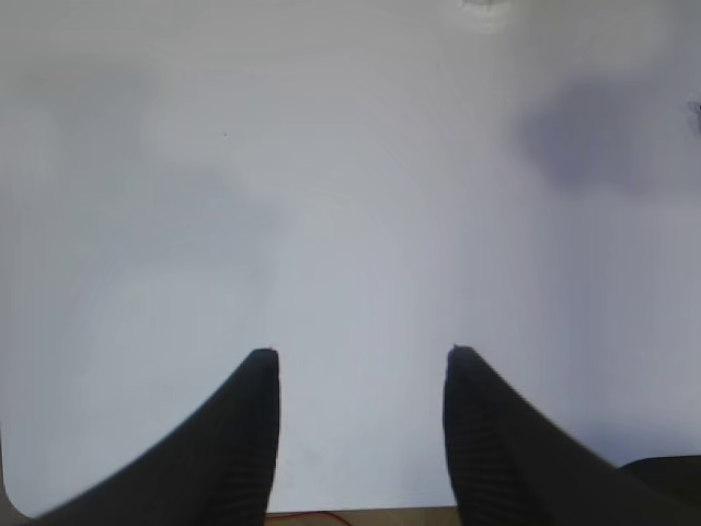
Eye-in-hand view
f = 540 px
Question: is the spot at (x=689, y=102) further away than 6.7 inches from cam
Write 1 for yes and 0 for no.
Answer: 1

Question: I need to know: is the spot at (x=230, y=475) nearer the camera than the spot at (x=279, y=351) is? Write 1 for yes and 0 for no.
Answer: 1

Question: In this picture, how far from the camera is the spot at (x=295, y=48), in inches? Just the number.
Answer: 14.9

Question: Depth of the spot at (x=474, y=477) from the viewer, in inches? Just the number.
Answer: 3.8

Question: Next: the spot at (x=625, y=145) or the spot at (x=119, y=147), which is closer to the camera?
Answer: spot at (x=625, y=145)

